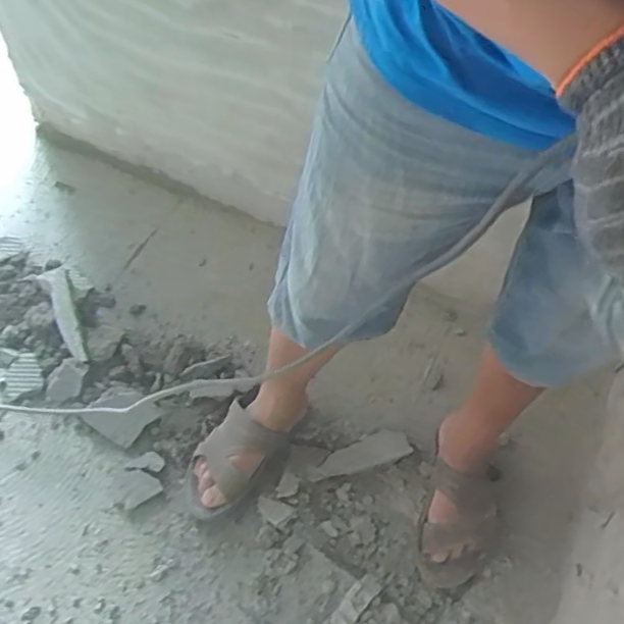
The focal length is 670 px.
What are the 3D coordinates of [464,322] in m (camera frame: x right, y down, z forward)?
(0.281, 0.020, 1.230)

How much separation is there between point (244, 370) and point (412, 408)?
29.9 cm

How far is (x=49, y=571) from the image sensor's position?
937 millimetres

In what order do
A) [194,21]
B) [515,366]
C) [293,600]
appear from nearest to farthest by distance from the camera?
[515,366], [293,600], [194,21]

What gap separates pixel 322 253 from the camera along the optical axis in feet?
2.121

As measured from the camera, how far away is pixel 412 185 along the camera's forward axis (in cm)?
54.6

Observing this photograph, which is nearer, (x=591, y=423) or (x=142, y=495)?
(x=142, y=495)

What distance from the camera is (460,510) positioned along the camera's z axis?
39.43 inches

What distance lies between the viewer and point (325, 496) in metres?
1.060

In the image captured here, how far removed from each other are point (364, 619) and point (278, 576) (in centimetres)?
13.4

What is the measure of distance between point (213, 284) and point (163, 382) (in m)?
0.229

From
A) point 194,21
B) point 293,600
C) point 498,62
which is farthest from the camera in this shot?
point 194,21

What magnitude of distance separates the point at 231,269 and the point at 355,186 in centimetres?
72.5

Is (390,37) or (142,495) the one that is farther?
(142,495)

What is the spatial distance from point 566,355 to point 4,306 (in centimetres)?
91.3

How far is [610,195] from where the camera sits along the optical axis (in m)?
0.266

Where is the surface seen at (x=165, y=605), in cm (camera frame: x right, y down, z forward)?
(-20.3, 40.7, 92.8)

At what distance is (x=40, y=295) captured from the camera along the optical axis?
3.826 feet

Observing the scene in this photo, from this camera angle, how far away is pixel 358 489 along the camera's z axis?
1.077 m

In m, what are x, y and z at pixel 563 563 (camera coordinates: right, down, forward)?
(0.377, 0.377, 1.002)

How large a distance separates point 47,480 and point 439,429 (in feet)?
2.023

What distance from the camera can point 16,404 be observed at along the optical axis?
105.2cm

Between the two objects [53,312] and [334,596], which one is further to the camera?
[53,312]
